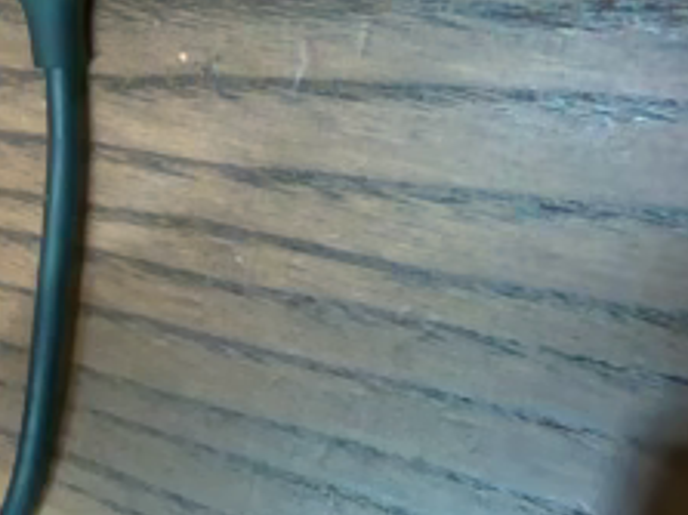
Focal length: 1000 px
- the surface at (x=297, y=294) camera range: 11.9cm
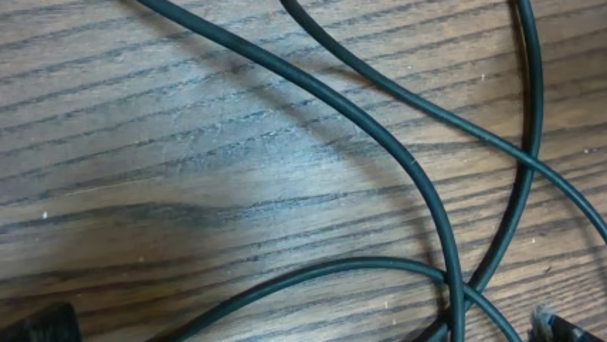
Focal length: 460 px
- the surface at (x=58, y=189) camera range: 11.8cm
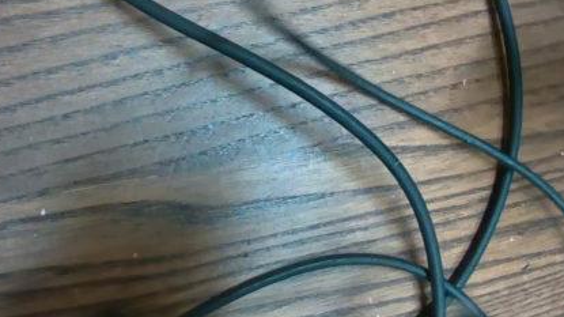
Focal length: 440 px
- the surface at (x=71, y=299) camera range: 11.6cm
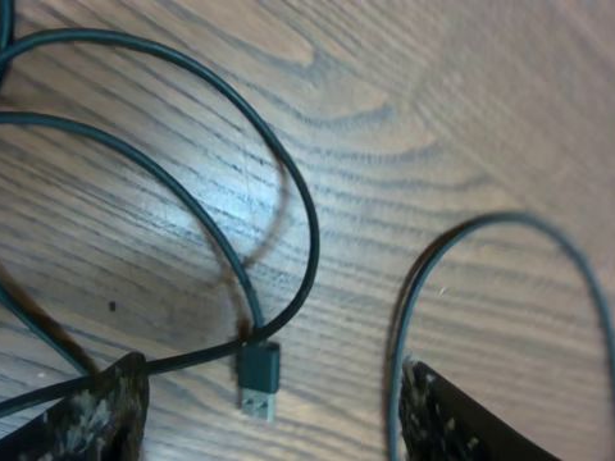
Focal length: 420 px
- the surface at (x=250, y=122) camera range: 14.9cm
